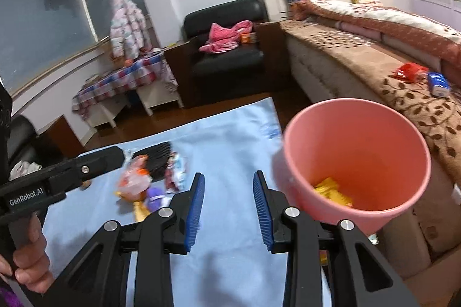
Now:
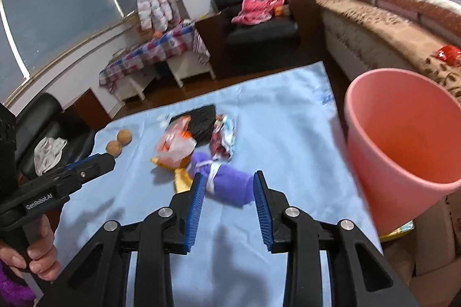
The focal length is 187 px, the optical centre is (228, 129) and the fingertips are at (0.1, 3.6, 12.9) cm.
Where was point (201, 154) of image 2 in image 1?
[156, 189]
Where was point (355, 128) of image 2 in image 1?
[288, 165]
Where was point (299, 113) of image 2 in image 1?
[244, 150]
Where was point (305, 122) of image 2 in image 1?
[249, 158]
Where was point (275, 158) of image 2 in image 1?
[220, 192]
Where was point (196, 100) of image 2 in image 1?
[154, 137]
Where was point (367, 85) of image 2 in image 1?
[312, 117]
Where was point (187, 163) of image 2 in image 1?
[145, 197]
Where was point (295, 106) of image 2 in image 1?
[242, 143]
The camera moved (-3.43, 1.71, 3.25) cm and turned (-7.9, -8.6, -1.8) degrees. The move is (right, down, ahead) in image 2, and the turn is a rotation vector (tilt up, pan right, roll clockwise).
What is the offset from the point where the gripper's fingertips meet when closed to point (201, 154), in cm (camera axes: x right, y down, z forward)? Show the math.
In image 1: (156, 189)
Lens distortion: too large to triangulate
Depth ≈ 24.2 cm
Right of the camera = (x - centre x) * depth / focal length = (201 - 228) * 24.2 / 187 = -3.5 cm
Down from the camera = (y - centre y) * depth / focal length = (154 - 129) * 24.2 / 187 = 3.2 cm
Offset = (right, down, depth) - fingertips = (-3.5, 3.2, 24.2) - (0.1, 3.6, 12.9) = (-3.6, -0.4, 11.3) cm
Between the fingers? no
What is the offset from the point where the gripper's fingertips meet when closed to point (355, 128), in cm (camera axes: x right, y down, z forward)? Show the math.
In image 1: (288, 165)
Lens distortion: too large to triangulate
Depth ≈ 16.4 cm
Right of the camera ≈ 13.3 cm
Down from the camera ≈ -0.1 cm
Offset = (right, down, depth) - fingertips = (13.3, -0.1, 16.4) - (0.1, 3.6, 12.9) = (13.2, -3.7, 3.5) cm
Between the fingers? no
